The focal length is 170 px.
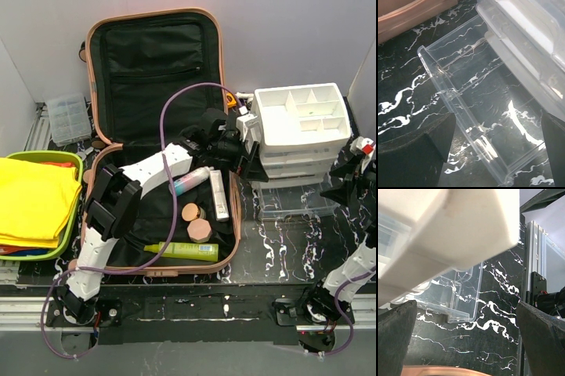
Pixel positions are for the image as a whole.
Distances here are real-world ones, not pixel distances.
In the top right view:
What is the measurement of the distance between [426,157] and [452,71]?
23.7 centimetres

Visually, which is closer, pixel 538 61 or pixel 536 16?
pixel 536 16

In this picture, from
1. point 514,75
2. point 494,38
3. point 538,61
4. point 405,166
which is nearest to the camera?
point 405,166

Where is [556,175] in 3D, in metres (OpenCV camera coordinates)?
(0.056, 0.054, 0.102)

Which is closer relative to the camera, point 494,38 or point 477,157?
point 477,157

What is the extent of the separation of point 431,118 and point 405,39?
7.12 inches

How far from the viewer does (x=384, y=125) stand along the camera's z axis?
32.0cm

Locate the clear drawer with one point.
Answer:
[482,101]

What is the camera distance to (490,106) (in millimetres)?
284

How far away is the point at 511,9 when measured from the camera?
0.171m

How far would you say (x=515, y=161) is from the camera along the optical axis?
24.7 centimetres

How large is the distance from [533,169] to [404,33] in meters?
0.359

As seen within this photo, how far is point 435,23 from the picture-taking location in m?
0.367

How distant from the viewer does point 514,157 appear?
0.816 feet

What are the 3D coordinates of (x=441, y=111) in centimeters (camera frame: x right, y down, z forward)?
(-5.0, 3.1, 30.2)

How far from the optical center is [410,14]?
302 millimetres

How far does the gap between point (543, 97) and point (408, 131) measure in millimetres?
234

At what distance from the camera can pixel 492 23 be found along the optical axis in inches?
9.84
